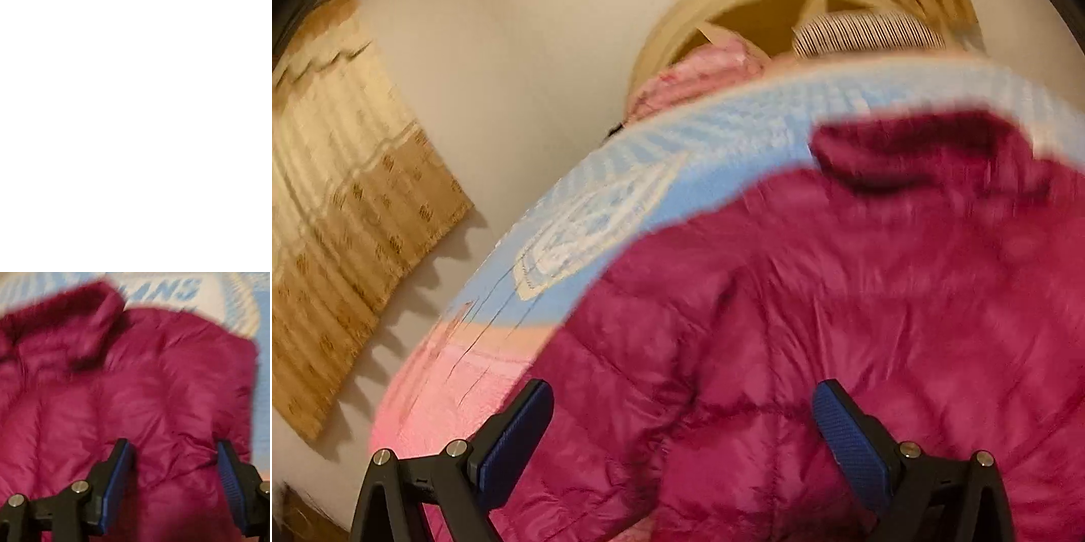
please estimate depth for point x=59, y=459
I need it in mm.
146 millimeters
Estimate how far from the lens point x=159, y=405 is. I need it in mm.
144 millimeters
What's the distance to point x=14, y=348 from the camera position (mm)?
268 millimeters
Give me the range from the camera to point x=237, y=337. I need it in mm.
165 millimeters
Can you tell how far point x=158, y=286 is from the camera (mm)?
322 millimeters
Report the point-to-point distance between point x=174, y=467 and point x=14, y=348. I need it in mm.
265 millimeters
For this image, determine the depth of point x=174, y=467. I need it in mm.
120 millimeters
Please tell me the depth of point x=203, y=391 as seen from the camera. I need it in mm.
140 millimeters
